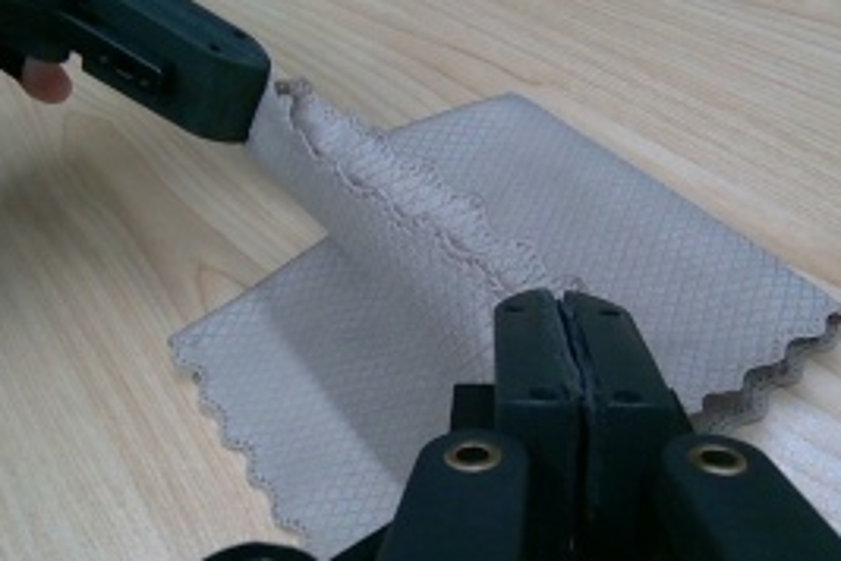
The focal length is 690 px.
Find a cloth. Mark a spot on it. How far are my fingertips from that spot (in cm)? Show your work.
Where the fingertips would meet: at (553, 367), depth ≈ 11.2 cm
Cloth: at (499, 181), depth ≈ 20.0 cm
Ahead = object depth - fingertip depth = 20.0 - 11.2 = 8.8 cm
Right of the fingertips ≈ -0.9 cm
Down from the fingertips ≈ -4.9 cm
Total distance = sqrt(ahead^2 + right^2 + down^2) = sqrt(8.8^2 + (-0.9)^2 + (-4.9)^2) = 10.1 cm
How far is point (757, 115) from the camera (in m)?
0.215
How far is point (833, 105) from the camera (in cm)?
21.2
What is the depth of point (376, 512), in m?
0.153
